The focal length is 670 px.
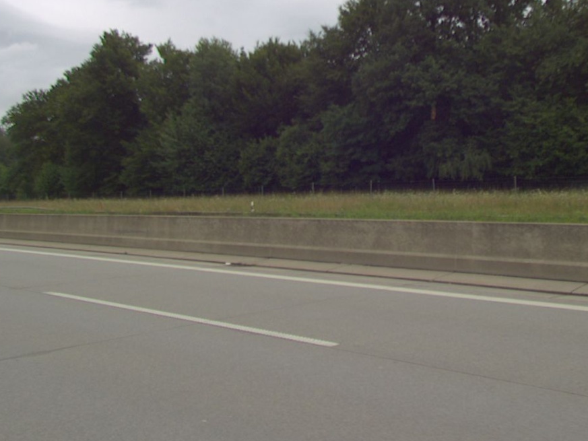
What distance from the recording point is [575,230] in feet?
35.1

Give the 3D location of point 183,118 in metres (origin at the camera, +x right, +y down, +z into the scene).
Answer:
(-12.13, -11.03, 74.67)

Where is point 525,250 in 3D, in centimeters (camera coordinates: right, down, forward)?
(395, 51, 1130)

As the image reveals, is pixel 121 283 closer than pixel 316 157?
Yes

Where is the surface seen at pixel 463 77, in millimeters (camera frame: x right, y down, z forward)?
(12647, -10464, 49244)

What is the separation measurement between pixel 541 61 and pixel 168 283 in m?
44.3

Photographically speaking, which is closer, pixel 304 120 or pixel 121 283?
pixel 121 283

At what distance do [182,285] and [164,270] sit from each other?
246 centimetres

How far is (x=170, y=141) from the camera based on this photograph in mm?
74585

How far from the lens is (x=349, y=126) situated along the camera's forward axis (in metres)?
56.7

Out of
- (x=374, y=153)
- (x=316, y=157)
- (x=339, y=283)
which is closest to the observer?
(x=339, y=283)

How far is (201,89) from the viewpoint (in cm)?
7593

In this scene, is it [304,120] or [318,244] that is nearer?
[318,244]

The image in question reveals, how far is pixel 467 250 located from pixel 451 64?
42.2 metres

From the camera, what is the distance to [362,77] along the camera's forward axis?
53.0 m

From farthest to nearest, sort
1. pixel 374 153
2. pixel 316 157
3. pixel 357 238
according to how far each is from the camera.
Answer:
pixel 316 157, pixel 374 153, pixel 357 238

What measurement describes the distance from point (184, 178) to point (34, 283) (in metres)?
65.4

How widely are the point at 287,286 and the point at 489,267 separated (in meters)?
3.57

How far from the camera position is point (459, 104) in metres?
49.9

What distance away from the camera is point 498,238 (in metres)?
11.6

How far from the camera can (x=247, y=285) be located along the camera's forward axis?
11.6m

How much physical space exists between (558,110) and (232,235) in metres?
38.0

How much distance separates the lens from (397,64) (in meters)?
51.4
